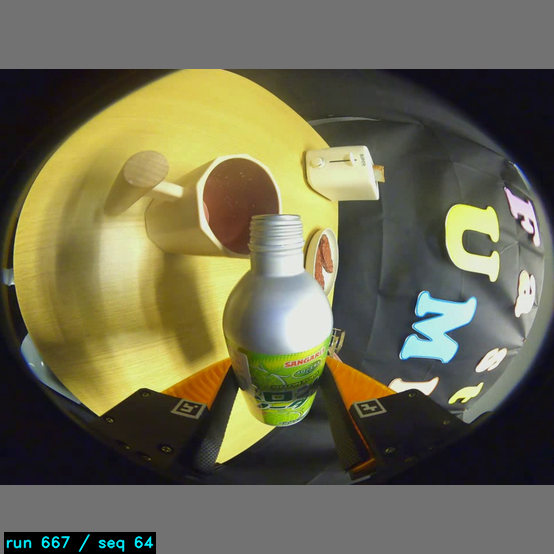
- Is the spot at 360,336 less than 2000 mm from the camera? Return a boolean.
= true
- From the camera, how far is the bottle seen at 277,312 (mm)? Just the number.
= 82
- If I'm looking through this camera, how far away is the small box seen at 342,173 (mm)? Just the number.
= 333
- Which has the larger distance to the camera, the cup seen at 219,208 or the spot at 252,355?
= cup seen at 219,208
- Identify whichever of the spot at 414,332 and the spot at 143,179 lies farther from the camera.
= spot at 414,332
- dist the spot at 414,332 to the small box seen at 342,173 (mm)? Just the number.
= 660
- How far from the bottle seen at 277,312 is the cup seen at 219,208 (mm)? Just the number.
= 144
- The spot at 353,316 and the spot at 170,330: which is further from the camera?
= spot at 353,316
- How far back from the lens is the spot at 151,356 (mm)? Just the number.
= 154
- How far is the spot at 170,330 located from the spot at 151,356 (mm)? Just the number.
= 43
